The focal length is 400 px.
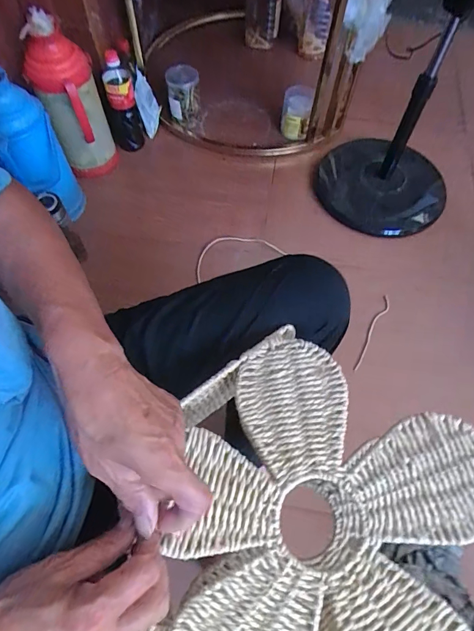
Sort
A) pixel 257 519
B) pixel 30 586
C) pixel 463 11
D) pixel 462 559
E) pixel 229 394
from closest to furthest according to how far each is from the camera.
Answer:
1. pixel 30 586
2. pixel 257 519
3. pixel 229 394
4. pixel 462 559
5. pixel 463 11

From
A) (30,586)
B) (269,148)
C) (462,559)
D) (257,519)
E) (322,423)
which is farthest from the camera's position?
(269,148)

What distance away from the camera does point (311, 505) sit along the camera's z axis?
0.78 metres

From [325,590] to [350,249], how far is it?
2.702 ft

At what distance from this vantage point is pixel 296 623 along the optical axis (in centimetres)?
32.6

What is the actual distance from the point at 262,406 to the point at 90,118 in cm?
89.5

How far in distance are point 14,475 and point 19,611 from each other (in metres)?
0.10

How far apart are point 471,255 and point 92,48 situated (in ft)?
3.52

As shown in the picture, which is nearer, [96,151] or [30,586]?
[30,586]

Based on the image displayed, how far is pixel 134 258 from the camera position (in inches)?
45.63

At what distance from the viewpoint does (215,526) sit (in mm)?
356

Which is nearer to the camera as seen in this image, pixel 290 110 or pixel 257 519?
pixel 257 519

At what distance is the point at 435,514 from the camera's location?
0.36m

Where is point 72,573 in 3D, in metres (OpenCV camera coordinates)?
(-0.121, 0.190, 0.292)

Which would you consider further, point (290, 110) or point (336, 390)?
point (290, 110)

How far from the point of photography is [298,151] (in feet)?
3.90

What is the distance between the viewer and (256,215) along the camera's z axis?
1061 mm

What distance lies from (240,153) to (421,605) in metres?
1.10

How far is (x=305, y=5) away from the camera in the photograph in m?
1.09

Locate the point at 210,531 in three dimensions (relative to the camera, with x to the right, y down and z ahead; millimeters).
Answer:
(-23, 192, 354)

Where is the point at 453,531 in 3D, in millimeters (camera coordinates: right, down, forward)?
(191, 191, 352)

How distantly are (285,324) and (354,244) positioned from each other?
0.67m

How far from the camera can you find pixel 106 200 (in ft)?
4.00
